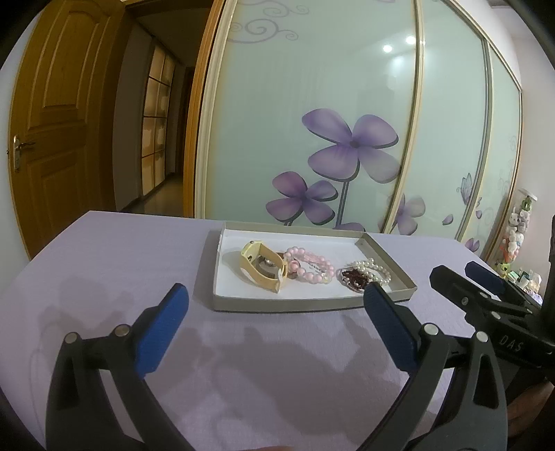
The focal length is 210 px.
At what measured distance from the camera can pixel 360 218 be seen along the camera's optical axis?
87.6 centimetres

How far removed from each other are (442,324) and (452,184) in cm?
109.6

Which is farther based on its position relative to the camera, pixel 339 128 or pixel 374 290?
pixel 339 128

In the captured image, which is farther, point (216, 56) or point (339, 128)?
point (339, 128)

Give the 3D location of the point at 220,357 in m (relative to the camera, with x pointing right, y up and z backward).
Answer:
(-0.054, -0.126, -0.172)

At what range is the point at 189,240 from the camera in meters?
0.348

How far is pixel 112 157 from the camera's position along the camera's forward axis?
4.249 feet

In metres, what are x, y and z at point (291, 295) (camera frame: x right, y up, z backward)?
(0.019, -0.090, -0.268)

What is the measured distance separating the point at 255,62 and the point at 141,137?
6.864 ft

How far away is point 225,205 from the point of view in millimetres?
768

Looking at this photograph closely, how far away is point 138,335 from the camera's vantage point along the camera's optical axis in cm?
6.2

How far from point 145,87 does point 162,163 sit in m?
1.367

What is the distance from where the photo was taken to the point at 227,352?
0.178 m

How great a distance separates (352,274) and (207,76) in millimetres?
698

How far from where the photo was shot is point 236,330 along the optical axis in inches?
8.11

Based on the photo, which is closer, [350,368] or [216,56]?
[350,368]

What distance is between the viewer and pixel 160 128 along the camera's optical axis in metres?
2.492

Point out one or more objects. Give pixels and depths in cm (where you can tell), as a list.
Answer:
- wooden door [48, 121]
- pink bead bracelet [306, 269]
- white pearl bracelet [374, 269]
- cream watch [261, 267]
- metal ring [355, 278]
- shallow grey box lid [305, 303]: 23.4 cm
